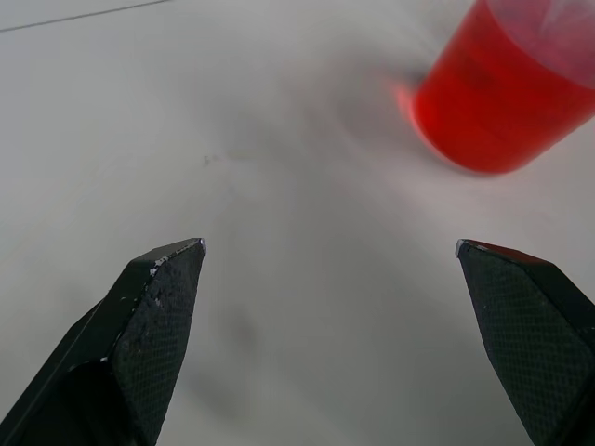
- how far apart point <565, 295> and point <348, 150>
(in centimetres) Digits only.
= 15.5
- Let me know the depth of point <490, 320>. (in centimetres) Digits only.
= 8.5
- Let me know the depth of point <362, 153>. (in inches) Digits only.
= 8.3
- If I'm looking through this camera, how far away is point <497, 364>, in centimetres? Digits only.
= 8.2
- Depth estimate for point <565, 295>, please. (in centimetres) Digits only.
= 6.6
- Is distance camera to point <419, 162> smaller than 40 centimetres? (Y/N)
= Y
